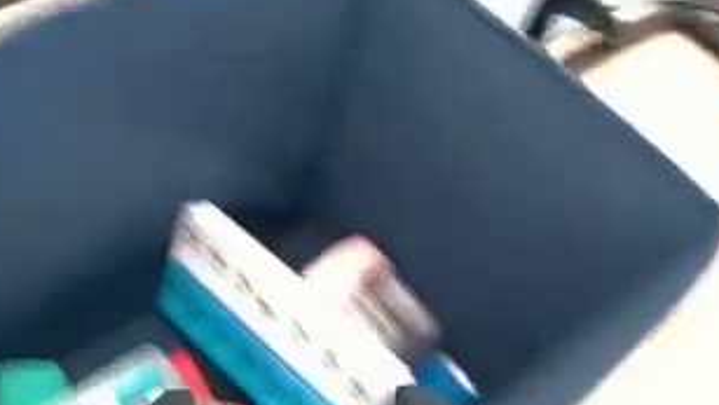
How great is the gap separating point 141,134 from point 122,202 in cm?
4.8

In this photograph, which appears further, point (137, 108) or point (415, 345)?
point (415, 345)

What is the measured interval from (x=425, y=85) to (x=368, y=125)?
6.0 cm

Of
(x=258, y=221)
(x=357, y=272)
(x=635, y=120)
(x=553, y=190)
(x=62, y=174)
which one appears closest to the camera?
(x=62, y=174)

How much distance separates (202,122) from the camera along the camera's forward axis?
46.3 centimetres

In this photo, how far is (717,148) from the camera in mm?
810

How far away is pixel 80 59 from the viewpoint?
376 mm

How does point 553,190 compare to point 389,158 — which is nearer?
point 553,190

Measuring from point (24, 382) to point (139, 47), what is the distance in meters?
0.228

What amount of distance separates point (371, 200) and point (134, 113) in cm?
20.6

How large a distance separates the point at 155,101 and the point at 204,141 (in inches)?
2.19

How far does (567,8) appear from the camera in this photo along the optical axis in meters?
0.854

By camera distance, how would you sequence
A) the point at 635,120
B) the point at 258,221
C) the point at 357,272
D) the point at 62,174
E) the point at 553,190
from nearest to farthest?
1. the point at 62,174
2. the point at 553,190
3. the point at 357,272
4. the point at 258,221
5. the point at 635,120

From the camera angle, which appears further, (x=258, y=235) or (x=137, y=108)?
(x=258, y=235)

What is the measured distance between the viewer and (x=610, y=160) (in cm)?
42.7

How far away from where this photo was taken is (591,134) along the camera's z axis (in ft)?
1.414

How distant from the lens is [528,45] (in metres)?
0.437

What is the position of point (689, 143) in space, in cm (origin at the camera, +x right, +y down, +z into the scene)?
(31.5, -5.3, 80.7)

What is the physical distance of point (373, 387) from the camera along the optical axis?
0.471 meters

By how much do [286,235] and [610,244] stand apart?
0.259m

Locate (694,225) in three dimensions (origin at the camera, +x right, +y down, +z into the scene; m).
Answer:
(0.161, 0.013, 0.403)

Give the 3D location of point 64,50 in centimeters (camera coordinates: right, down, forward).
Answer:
(-14.6, -7.6, 36.6)

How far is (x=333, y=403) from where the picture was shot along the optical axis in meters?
0.482
